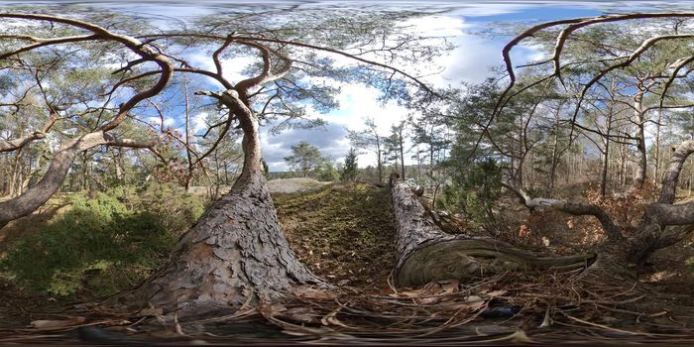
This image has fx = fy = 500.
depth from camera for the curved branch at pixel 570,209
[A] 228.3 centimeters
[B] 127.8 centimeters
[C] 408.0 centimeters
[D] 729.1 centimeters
[C] 408.0 centimeters
